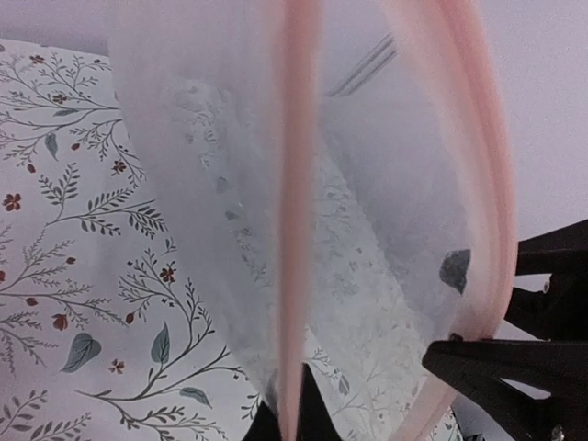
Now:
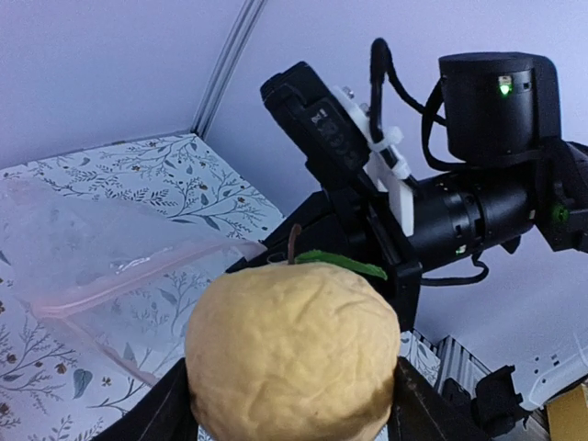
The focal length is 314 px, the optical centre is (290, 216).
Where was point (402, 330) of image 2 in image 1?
moved
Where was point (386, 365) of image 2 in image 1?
moved
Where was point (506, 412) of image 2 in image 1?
moved
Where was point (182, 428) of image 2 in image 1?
on the gripper
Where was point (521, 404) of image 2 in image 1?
moved
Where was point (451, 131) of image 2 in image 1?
moved
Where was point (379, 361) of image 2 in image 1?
moved
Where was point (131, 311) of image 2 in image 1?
[187, 286]
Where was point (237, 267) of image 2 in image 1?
moved
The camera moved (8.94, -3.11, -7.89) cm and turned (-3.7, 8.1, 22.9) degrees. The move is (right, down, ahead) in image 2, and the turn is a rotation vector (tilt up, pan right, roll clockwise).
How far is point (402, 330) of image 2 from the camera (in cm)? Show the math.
In image 1: it moved, so can't triangulate
Depth by eye ≈ 16.2 cm
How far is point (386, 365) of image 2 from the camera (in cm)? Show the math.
In image 1: it moved, so can't triangulate
Depth by eye ≈ 7.9 cm
